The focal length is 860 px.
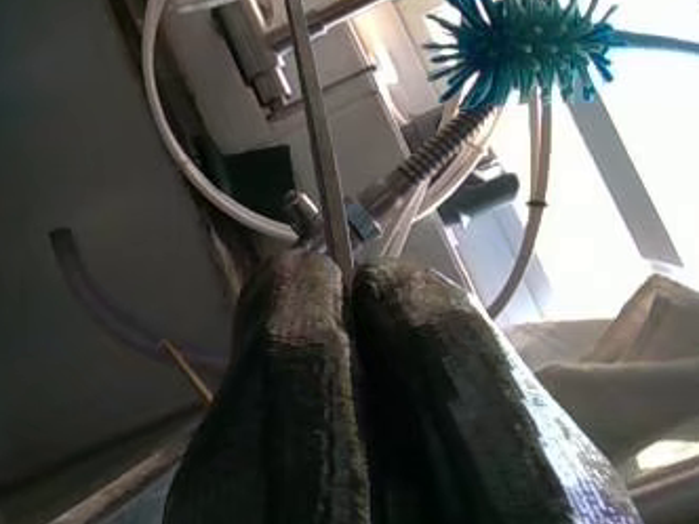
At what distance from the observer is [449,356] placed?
7.1cm

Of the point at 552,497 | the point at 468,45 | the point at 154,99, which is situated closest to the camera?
the point at 552,497

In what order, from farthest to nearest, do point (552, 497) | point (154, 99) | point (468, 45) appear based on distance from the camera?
point (154, 99) → point (468, 45) → point (552, 497)

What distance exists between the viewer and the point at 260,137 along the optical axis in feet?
1.96

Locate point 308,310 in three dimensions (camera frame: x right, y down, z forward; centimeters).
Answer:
(-0.4, 0.5, 7.9)

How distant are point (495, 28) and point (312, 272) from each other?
0.34m

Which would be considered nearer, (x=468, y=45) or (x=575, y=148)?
(x=468, y=45)

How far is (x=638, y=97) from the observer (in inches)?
23.59

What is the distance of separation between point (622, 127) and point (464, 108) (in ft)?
0.77

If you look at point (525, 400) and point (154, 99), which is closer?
point (525, 400)

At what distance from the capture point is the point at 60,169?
0.55 meters

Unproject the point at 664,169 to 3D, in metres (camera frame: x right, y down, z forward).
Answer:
(0.215, -0.064, 0.598)

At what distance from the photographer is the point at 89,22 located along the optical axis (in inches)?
21.80

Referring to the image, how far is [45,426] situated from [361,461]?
0.54 metres

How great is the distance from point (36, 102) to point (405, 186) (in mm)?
292

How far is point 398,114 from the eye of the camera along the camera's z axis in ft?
1.92

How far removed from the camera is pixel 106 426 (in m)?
0.55

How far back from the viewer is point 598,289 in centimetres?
60.8

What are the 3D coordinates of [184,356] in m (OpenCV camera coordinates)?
(-0.108, 0.062, 0.538)

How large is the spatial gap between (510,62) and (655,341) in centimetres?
16.5

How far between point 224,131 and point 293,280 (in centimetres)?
53.2

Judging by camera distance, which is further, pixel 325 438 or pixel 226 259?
pixel 226 259

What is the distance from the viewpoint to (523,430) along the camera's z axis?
65mm
